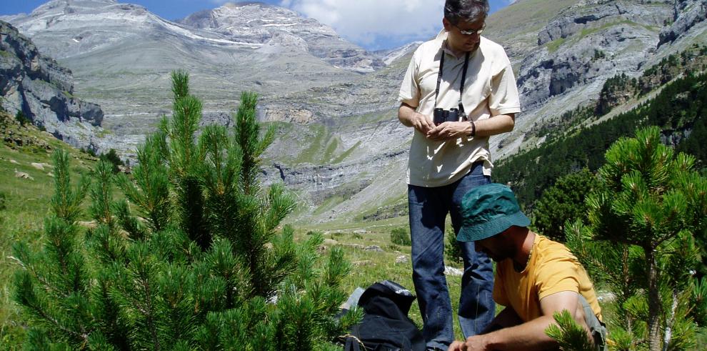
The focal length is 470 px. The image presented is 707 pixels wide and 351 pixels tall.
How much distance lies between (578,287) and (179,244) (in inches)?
90.8

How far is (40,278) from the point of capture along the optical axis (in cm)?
264

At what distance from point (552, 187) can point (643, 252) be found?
88.4ft

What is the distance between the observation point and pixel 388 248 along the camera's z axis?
2023 centimetres

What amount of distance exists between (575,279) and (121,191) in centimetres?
279

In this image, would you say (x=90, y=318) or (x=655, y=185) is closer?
(x=655, y=185)

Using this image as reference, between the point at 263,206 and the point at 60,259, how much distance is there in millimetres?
1193

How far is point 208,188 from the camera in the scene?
284cm

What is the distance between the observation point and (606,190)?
208 centimetres

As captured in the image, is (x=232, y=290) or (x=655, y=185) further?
(x=232, y=290)

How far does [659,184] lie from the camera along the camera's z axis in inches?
76.7

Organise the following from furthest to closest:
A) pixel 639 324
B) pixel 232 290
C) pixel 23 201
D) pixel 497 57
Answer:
pixel 23 201 → pixel 497 57 → pixel 232 290 → pixel 639 324

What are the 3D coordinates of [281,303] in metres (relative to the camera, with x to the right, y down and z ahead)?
(-0.39, 0.69, 2.51)

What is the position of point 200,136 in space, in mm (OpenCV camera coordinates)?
(-998, -256, 3047)

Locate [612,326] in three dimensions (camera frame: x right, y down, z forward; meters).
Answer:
(1.33, 0.78, 2.41)

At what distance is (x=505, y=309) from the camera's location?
314cm

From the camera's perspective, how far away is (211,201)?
289cm

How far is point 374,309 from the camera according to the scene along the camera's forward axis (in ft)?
13.3

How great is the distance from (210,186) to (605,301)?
22.8 ft

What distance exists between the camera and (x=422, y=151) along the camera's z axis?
3926 millimetres

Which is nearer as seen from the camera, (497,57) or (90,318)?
(90,318)

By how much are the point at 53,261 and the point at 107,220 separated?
1.39ft

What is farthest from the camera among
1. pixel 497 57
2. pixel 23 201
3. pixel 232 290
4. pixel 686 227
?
pixel 23 201
